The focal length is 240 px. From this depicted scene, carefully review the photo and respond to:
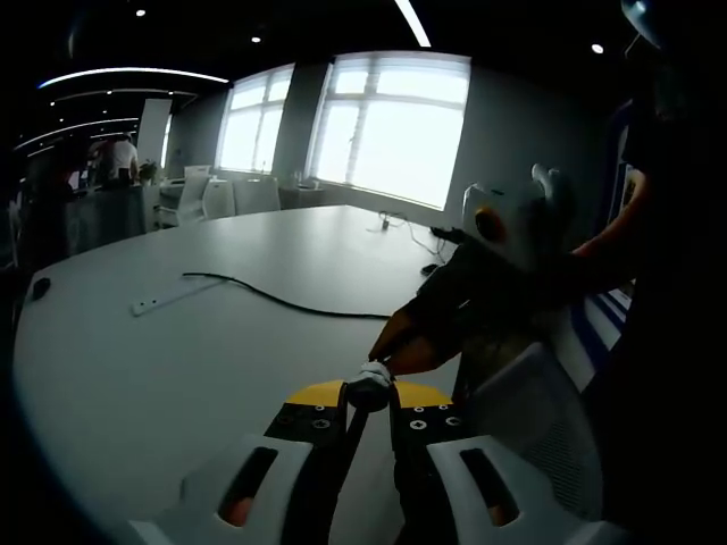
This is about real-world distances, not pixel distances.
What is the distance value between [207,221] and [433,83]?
257.3 centimetres

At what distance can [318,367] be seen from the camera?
1.214 feet

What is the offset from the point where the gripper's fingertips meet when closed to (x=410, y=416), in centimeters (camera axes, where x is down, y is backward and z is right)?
(-0.4, 3.5, 1.3)

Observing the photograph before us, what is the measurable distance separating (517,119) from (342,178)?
2130 millimetres

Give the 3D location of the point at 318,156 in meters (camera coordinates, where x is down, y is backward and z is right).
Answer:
(-1.568, -2.843, -0.647)

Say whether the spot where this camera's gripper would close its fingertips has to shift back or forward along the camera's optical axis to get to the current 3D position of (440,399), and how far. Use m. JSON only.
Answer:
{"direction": "back", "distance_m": 0.024}

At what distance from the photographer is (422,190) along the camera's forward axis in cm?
240.6

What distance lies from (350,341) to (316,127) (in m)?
3.145

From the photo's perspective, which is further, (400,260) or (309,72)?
(309,72)

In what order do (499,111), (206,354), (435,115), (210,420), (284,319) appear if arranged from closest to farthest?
(210,420), (206,354), (284,319), (499,111), (435,115)

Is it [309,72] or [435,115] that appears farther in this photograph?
[309,72]

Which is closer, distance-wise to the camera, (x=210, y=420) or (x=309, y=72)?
(x=210, y=420)

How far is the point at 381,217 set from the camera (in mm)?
1911

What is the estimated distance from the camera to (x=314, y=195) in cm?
261.1

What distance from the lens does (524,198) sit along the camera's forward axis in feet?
0.403

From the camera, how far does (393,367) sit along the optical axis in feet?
0.564

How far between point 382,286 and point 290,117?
3.311 meters

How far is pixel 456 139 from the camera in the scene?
81.15 inches

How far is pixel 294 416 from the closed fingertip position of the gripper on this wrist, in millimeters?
49

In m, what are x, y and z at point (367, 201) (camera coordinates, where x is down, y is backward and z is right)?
(-0.832, -2.627, -0.004)

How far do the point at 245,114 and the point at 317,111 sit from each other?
1854 millimetres

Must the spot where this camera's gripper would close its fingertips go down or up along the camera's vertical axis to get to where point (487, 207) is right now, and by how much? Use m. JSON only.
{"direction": "up", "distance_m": 0.104}

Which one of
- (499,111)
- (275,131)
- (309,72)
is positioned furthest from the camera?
(275,131)

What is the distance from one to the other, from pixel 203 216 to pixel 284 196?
1045 mm

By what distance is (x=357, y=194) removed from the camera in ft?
8.715

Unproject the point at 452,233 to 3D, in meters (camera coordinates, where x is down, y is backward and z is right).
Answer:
(-0.309, -1.678, 0.625)

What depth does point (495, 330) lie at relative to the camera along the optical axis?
157mm
